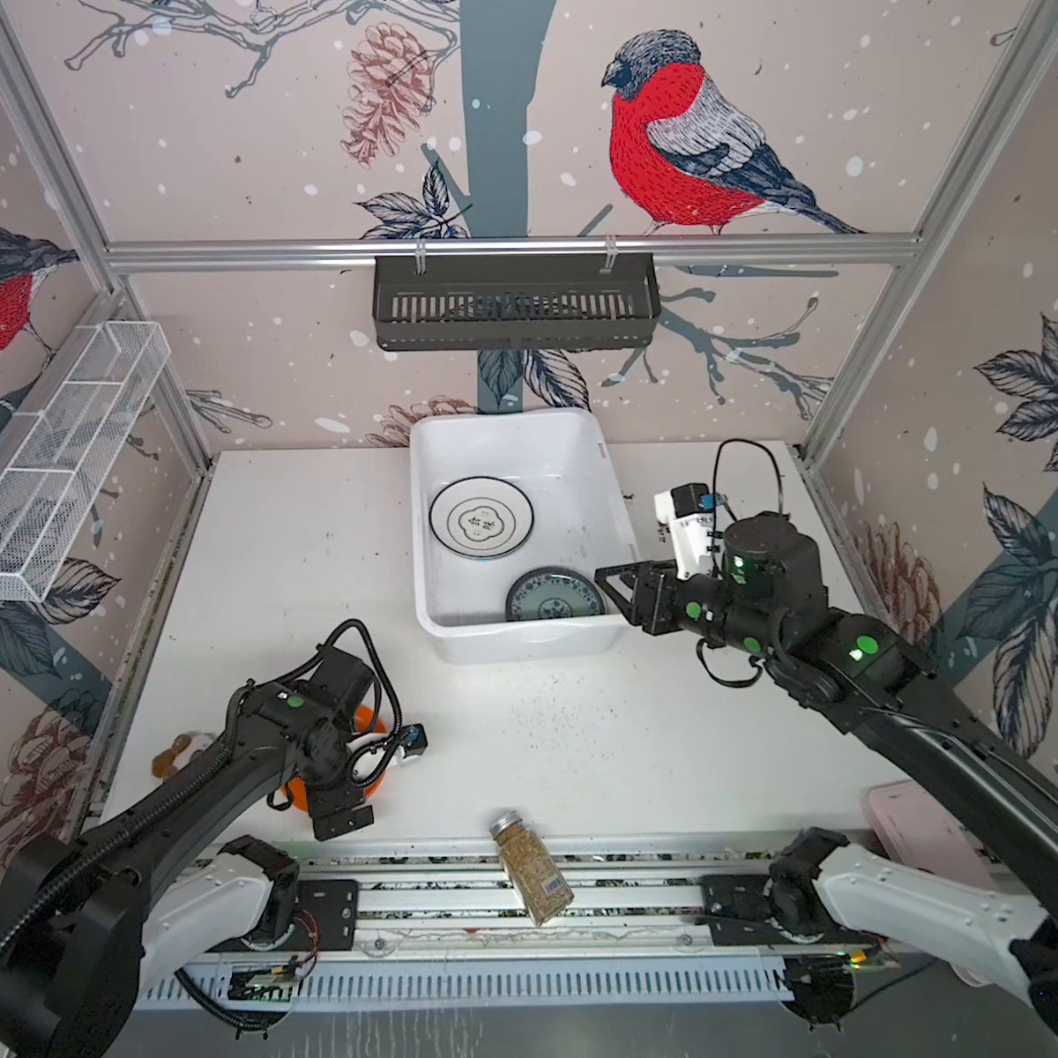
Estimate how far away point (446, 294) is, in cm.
96.2
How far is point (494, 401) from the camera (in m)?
1.20
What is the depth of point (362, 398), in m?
1.19
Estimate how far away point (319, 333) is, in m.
1.08
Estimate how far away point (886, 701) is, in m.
0.47
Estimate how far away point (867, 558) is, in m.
1.11
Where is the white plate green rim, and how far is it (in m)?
(473, 517), 1.111 m
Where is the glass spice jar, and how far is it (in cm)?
(545, 892), 72.3 cm
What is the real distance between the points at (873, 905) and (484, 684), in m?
0.51
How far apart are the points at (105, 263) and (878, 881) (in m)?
1.20
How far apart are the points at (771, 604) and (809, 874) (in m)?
0.32
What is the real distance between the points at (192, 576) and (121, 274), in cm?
48.5
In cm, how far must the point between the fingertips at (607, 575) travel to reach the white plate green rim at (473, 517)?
43.1
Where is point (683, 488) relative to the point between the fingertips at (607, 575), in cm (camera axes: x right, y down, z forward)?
5.5, -9.4, -8.9
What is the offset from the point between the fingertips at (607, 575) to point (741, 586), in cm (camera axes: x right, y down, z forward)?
7.5, -0.8, -17.4
